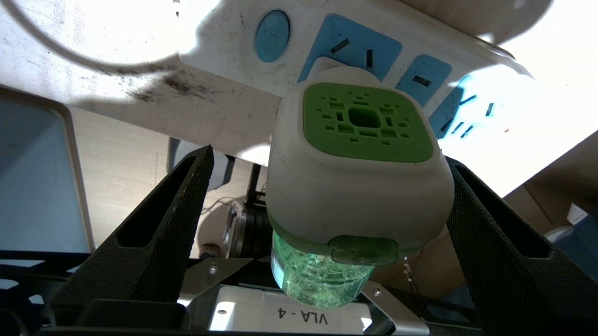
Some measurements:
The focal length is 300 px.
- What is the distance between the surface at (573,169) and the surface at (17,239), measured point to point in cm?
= 191.5
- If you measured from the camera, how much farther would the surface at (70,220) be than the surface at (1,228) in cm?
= 42.9
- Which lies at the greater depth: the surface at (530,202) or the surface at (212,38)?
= surface at (530,202)
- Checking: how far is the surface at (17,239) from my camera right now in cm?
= 100.6
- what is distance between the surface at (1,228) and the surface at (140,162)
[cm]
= 47.4
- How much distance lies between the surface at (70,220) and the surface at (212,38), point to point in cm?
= 158.4
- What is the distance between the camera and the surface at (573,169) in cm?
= 106.5
